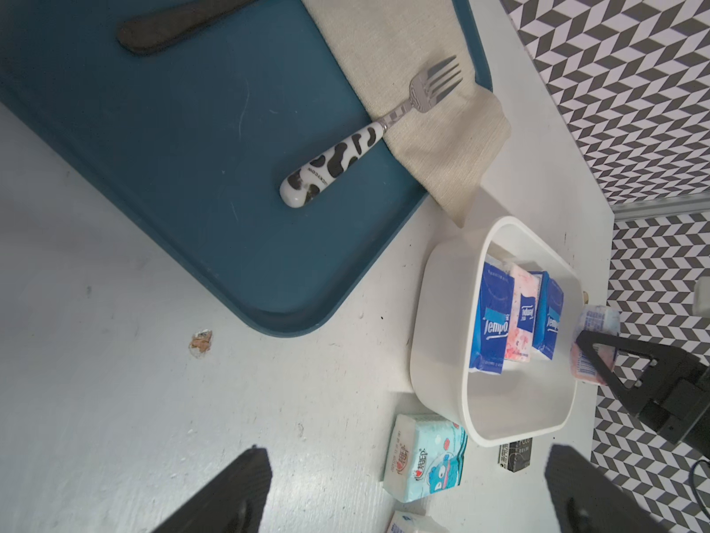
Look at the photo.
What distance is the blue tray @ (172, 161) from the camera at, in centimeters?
15.2 centimeters
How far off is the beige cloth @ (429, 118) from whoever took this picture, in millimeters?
242 millimeters
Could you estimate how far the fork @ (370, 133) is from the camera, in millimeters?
202 millimeters
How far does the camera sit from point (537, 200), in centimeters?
41.5 centimeters
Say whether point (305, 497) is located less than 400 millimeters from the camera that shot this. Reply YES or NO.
YES
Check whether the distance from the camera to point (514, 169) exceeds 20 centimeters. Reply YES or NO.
YES
